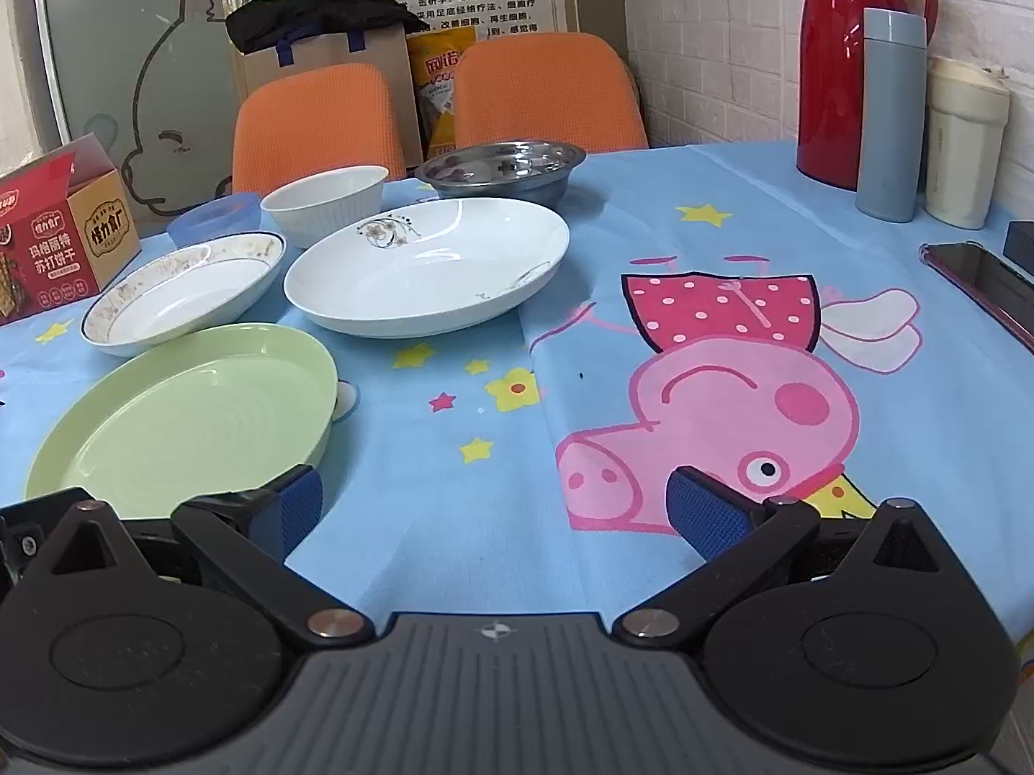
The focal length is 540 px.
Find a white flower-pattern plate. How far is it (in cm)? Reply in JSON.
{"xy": [427, 270], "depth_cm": 35.9}
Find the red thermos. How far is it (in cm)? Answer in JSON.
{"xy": [852, 47], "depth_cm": 37.5}
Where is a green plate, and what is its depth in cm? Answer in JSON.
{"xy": [189, 418], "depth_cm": 24.5}
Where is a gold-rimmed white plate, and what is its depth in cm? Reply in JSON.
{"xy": [186, 292], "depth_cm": 38.4}
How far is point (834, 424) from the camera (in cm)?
19.1
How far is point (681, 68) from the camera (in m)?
0.998
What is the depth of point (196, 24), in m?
1.165
